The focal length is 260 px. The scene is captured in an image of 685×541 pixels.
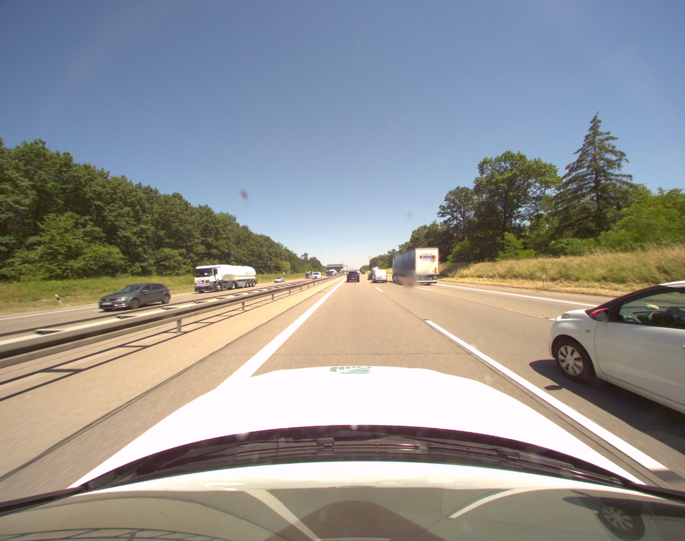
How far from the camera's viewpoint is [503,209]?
1604 inches

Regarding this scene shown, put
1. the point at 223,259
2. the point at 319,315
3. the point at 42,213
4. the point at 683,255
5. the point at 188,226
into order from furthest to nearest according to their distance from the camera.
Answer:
the point at 223,259 → the point at 188,226 → the point at 42,213 → the point at 683,255 → the point at 319,315

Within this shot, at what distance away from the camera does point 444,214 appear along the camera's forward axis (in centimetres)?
6166

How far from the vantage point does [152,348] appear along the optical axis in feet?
18.0

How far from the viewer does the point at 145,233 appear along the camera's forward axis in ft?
149

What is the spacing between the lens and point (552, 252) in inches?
1114

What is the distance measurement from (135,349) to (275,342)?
112 inches

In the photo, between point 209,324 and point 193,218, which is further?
point 193,218

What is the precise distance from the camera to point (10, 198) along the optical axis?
93.5ft

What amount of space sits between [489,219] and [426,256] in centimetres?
1839

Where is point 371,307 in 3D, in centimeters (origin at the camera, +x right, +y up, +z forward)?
(107, -164, 1110)

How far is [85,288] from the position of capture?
980 inches

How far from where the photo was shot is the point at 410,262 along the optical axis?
29377 millimetres

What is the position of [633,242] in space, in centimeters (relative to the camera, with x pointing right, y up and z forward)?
(2155, 199, 1930)

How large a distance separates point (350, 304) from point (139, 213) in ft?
166

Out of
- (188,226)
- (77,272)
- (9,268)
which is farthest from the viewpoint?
(188,226)

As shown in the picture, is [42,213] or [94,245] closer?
[94,245]

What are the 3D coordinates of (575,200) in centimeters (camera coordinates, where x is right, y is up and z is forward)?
(2251, 666, 2530)

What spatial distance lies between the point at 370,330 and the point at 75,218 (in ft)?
151

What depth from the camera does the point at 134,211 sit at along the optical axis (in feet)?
145

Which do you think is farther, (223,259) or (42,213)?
(223,259)

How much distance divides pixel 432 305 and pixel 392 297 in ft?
14.5

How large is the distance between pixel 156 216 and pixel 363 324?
5668cm
